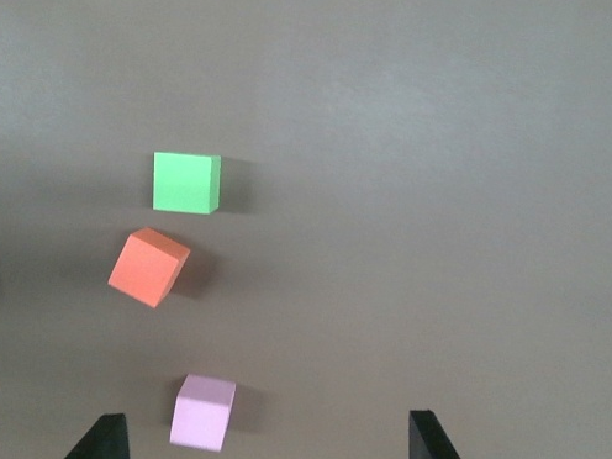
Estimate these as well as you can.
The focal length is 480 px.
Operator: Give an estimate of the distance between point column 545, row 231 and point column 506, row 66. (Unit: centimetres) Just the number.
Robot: 19.5
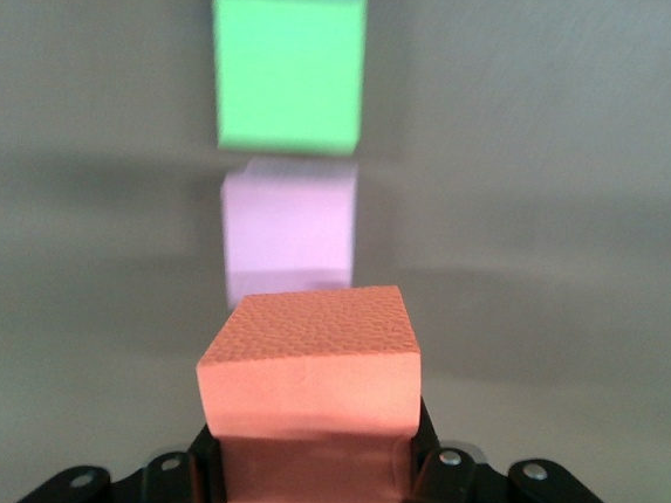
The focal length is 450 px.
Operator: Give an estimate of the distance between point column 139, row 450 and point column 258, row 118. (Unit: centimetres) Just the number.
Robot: 27.2
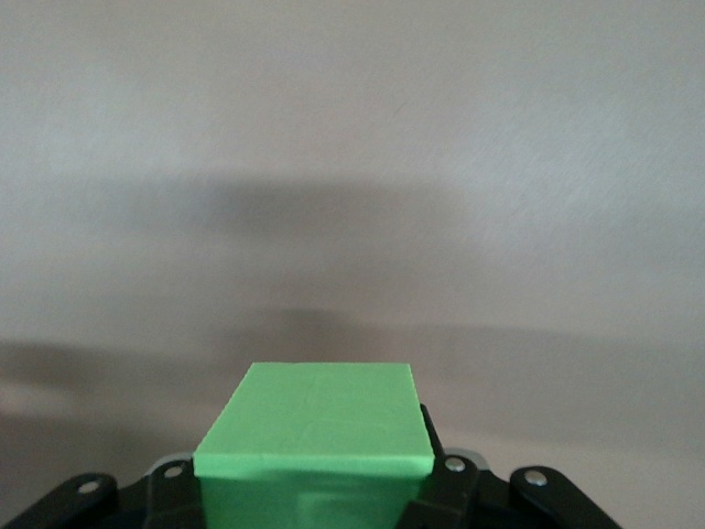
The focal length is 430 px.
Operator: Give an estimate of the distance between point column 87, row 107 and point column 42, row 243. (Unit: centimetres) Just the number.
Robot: 9.3
